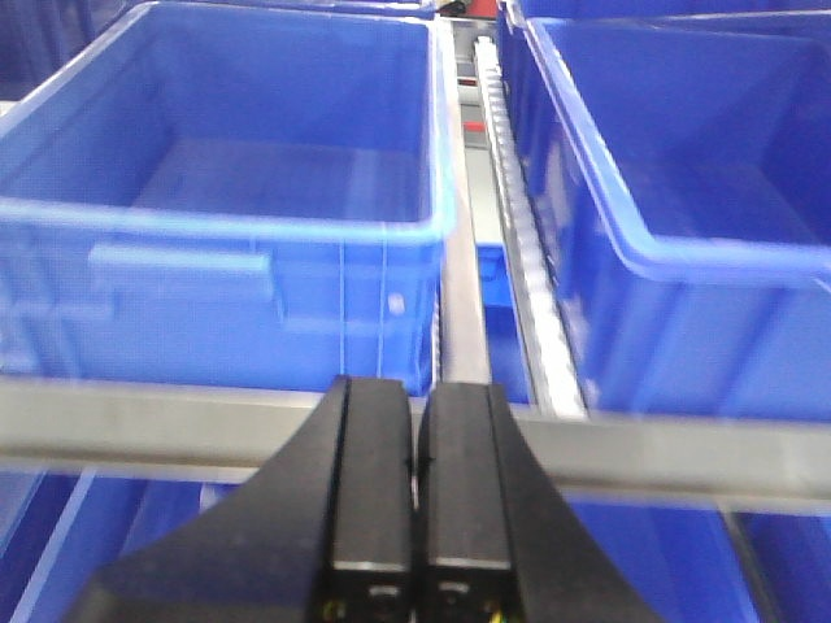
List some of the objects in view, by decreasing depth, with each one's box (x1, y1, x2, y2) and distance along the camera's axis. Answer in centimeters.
blue plastic bin: [530, 19, 831, 421]; 76.3 cm
blue plastic bin: [0, 3, 454, 392]; 68.2 cm
metal shelf frame: [0, 39, 831, 513]; 47.9 cm

